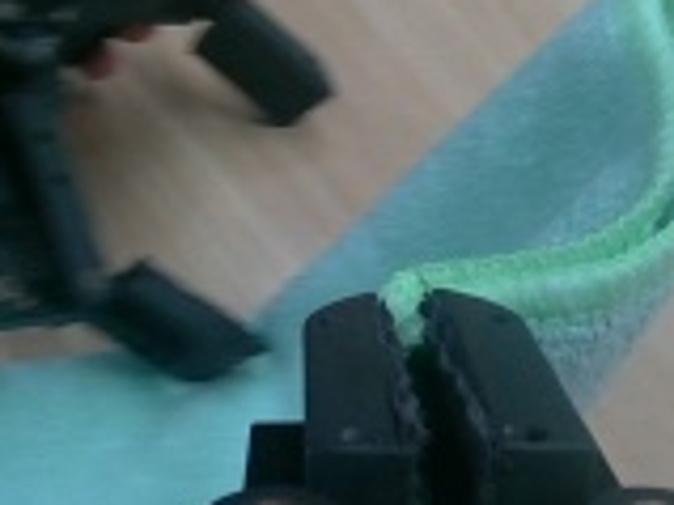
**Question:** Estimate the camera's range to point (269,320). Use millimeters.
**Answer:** 239 mm

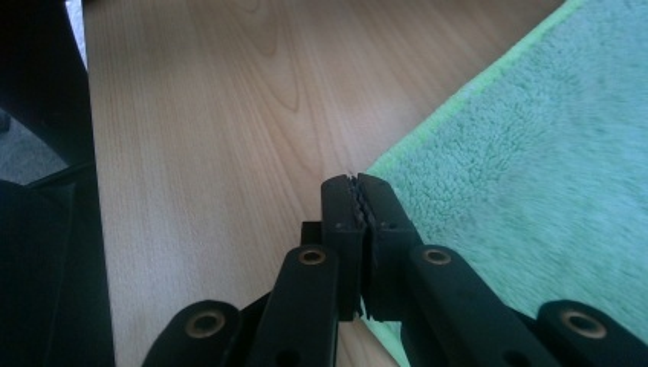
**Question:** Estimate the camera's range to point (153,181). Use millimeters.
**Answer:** 155 mm

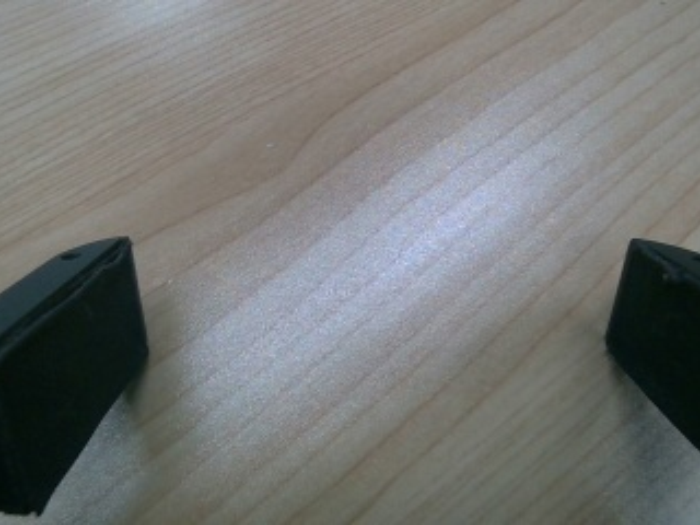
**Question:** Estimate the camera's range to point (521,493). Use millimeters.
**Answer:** 87 mm

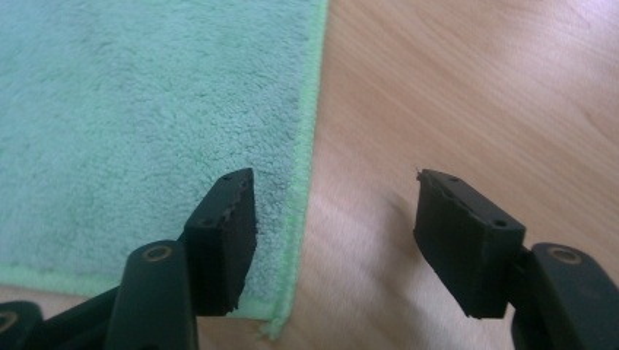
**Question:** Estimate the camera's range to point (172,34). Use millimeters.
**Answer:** 125 mm

